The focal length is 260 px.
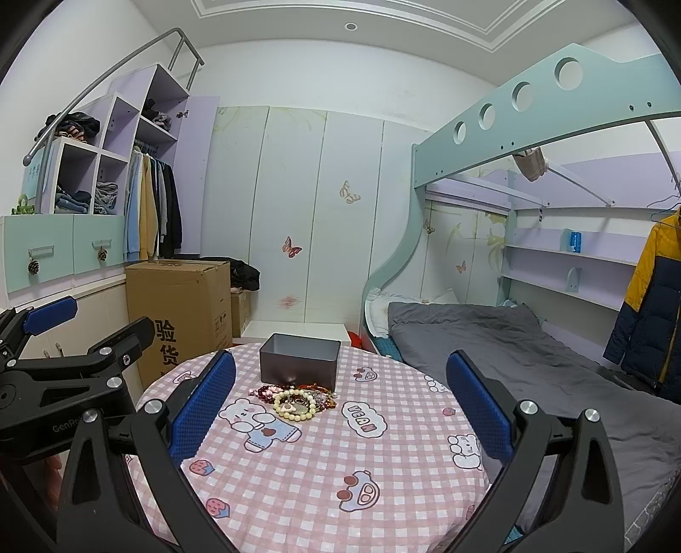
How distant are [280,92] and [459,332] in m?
1.925

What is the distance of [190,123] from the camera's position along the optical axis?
4.389 ft

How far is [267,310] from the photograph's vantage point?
5.572 feet

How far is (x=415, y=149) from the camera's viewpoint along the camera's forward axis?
159.6 cm

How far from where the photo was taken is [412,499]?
0.213 m

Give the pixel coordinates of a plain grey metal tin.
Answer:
[299, 356]

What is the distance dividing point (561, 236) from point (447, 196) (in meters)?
0.852

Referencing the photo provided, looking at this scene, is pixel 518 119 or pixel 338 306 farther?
pixel 338 306

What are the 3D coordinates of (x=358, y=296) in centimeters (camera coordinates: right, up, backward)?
(12.2, -12.6, -176.0)

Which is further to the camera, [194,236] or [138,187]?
[194,236]

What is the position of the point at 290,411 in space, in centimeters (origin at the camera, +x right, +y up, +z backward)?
(-7.7, -21.0, -37.1)

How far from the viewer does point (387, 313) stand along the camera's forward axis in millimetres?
1583

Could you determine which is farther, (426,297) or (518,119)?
(426,297)

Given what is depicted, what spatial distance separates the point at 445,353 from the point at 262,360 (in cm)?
90.3

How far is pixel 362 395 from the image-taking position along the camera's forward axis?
17.57 inches

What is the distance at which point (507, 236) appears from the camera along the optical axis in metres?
1.793

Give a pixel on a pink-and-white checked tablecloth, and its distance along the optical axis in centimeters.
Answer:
(324, 468), 26.5 centimeters

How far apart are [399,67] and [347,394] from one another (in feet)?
7.243

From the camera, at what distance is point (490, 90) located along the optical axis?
5.382 ft
